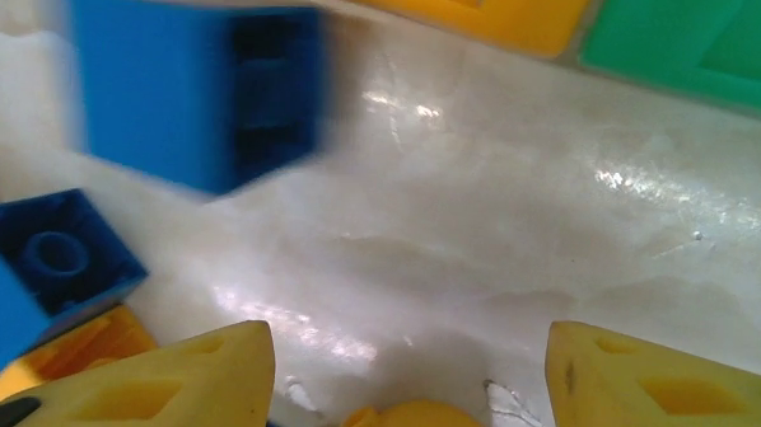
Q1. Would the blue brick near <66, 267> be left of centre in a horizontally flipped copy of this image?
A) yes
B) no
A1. B

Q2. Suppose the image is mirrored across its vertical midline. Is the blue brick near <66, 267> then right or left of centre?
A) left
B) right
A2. B

